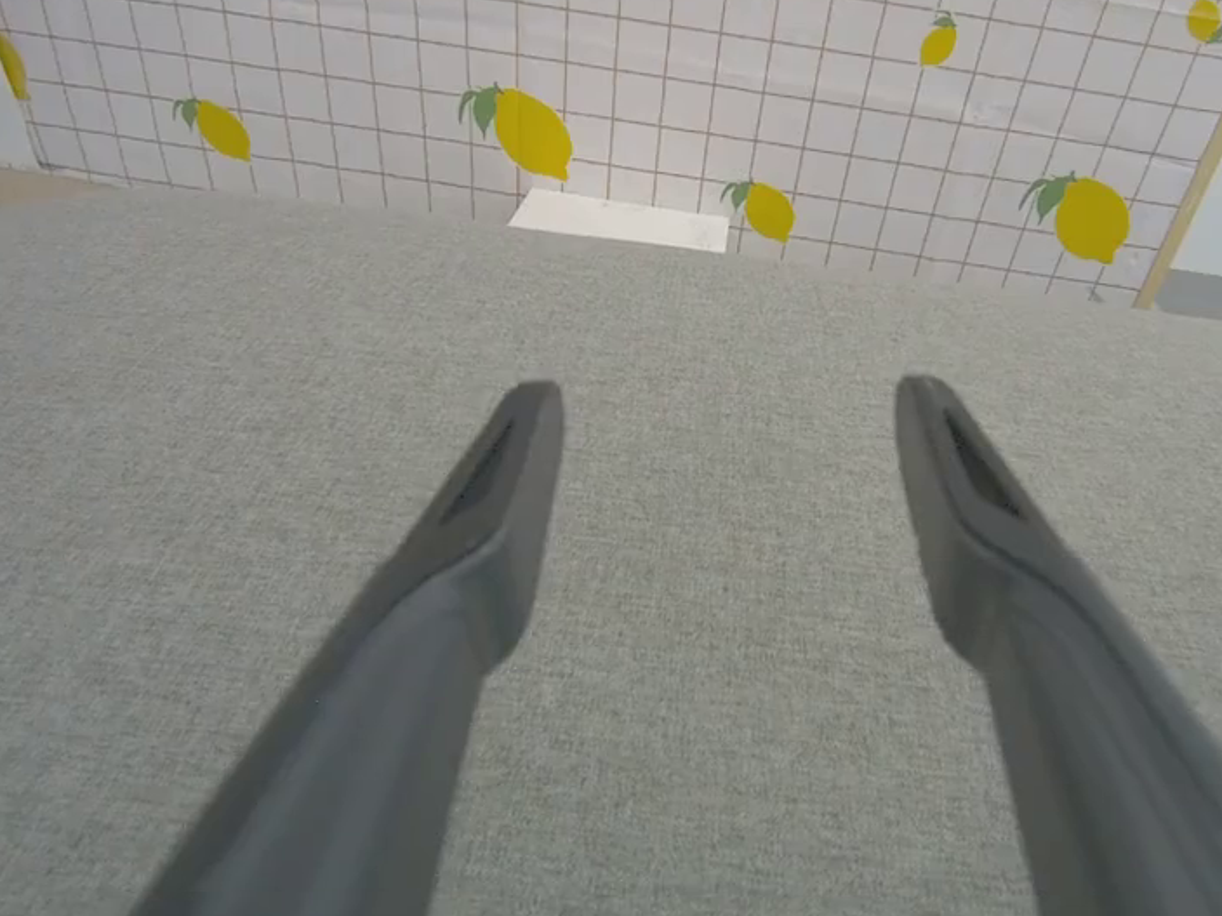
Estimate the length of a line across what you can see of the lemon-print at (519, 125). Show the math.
Physical size ≈ 12.0 cm
Edge pixels: (476, 89), (567, 165)
Apparent size = √((567 - 476)² + (165 - 89)²) = 119 px
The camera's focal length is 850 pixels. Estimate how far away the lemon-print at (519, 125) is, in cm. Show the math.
Distance from the camera = focal length · physical size / apparent size = 850 · 12.0 / 119 = 85.7 cm
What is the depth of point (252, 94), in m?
0.904
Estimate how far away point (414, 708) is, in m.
0.070
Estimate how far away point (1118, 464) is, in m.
0.290
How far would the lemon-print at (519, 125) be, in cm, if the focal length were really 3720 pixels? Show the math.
Distance from the camera = focal length · physical size / apparent size = 3720 · 12.0 / 119 = 375.1 cm
